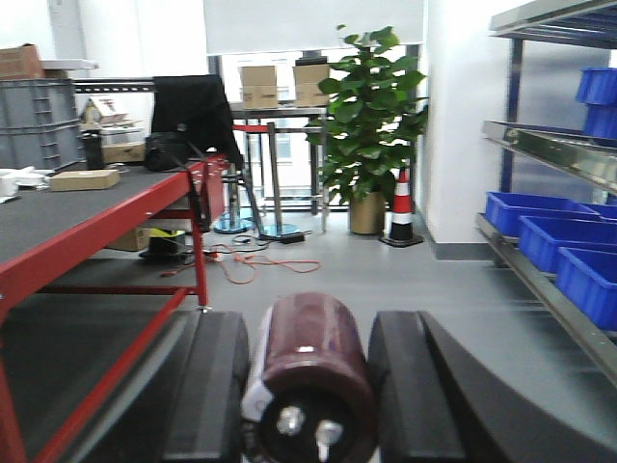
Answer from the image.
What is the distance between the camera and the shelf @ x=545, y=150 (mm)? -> The camera is 1887 mm from the shelf @ x=545, y=150.
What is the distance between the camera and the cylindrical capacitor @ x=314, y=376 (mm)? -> The camera is 91 mm from the cylindrical capacitor @ x=314, y=376.
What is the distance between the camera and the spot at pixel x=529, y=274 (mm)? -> The camera is 1983 mm from the spot at pixel x=529, y=274.
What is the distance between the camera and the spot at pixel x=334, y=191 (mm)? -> The camera is 3250 mm from the spot at pixel x=334, y=191.
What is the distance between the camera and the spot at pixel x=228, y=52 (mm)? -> The camera is 3350 mm from the spot at pixel x=228, y=52.
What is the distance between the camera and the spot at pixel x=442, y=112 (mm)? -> The camera is 2660 mm from the spot at pixel x=442, y=112.
